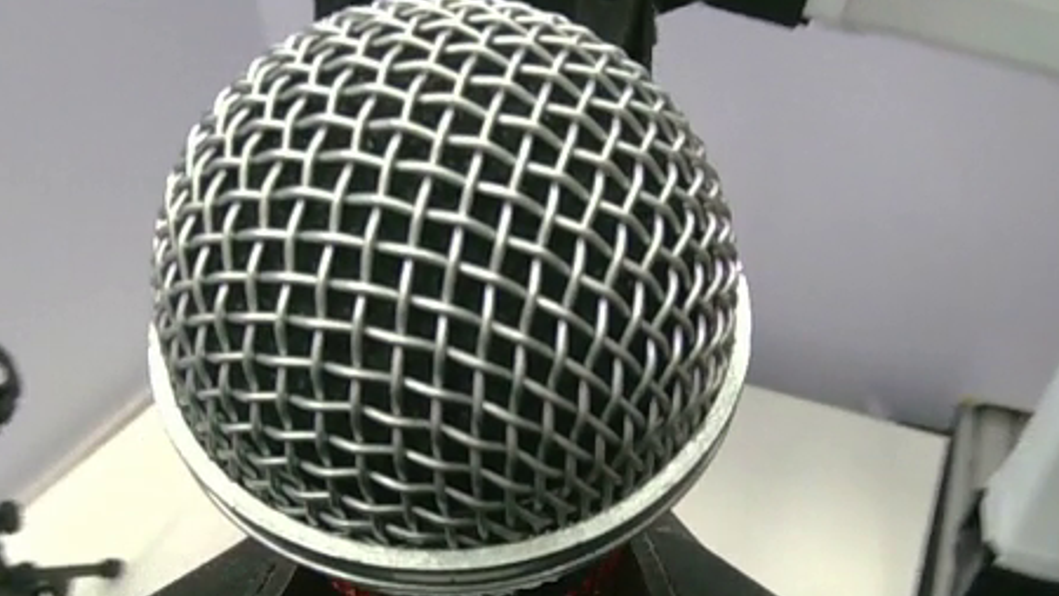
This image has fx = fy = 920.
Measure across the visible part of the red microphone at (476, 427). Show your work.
Physical size ≈ 4.9 cm
Edge pixels: (288, 555), (734, 253)
Size in the image = sqrt((734 - 288)^2 + (555 - 253)^2) = 539 px
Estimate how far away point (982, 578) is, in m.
0.546
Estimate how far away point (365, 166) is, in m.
0.071
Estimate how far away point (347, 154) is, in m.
0.071
